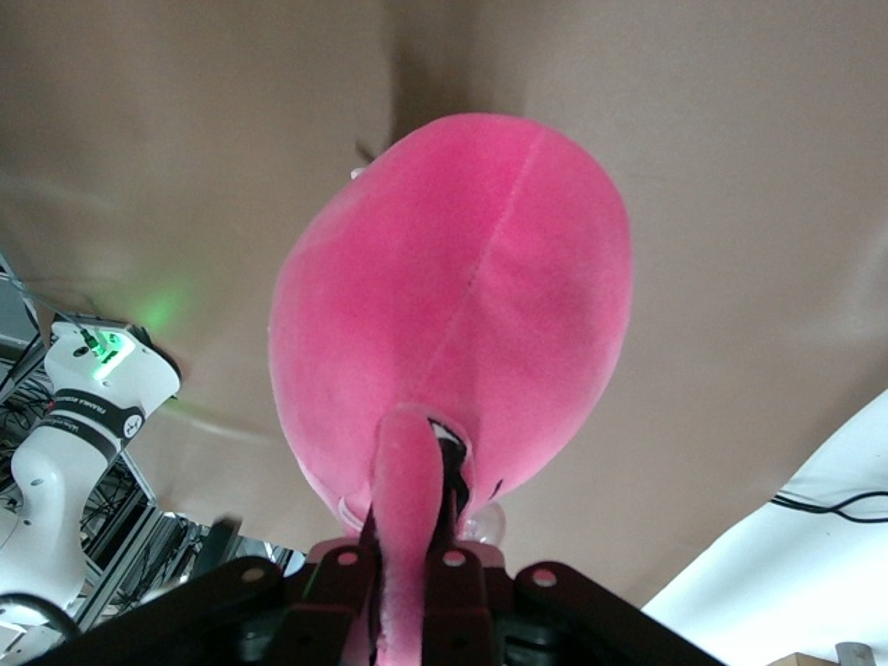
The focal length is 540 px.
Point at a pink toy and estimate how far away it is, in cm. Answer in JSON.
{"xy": [454, 292], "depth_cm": 16.6}
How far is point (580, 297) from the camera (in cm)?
17.6
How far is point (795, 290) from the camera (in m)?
0.539
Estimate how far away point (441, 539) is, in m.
0.131
